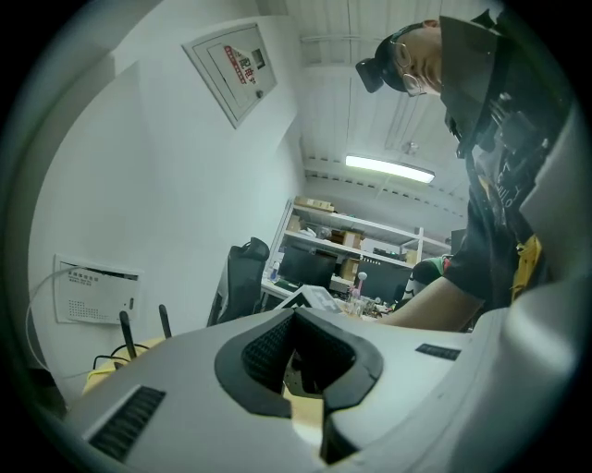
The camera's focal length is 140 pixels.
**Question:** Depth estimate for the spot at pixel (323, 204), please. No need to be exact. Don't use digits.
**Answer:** Six feet

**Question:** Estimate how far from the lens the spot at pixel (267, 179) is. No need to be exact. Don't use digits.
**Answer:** Five feet

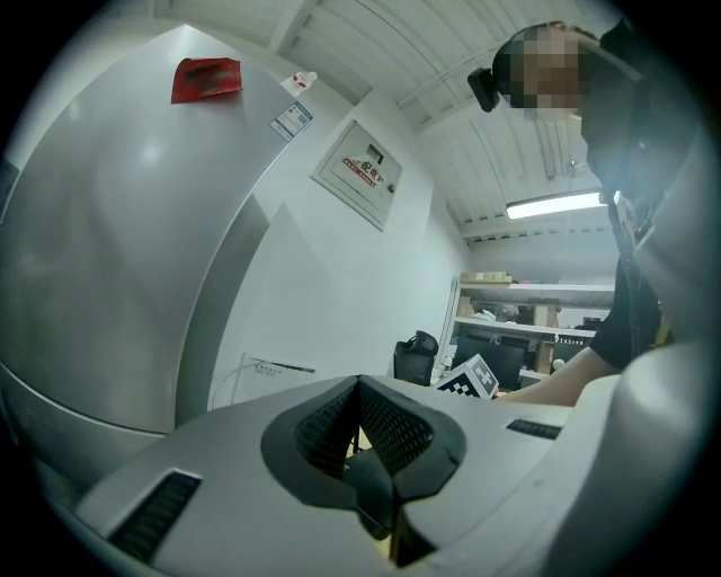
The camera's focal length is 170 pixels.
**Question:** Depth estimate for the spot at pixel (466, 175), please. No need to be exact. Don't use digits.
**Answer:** Five feet

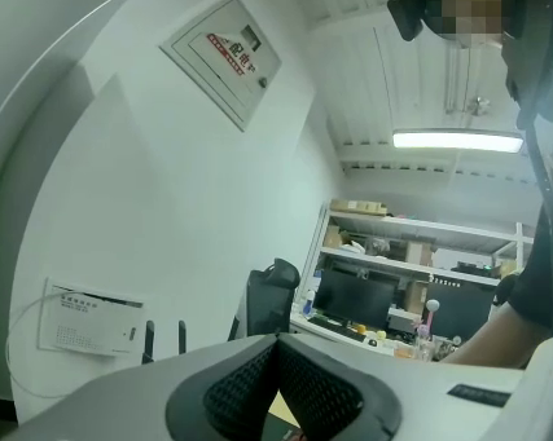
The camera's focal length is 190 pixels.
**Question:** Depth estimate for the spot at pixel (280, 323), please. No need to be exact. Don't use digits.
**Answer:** Four feet

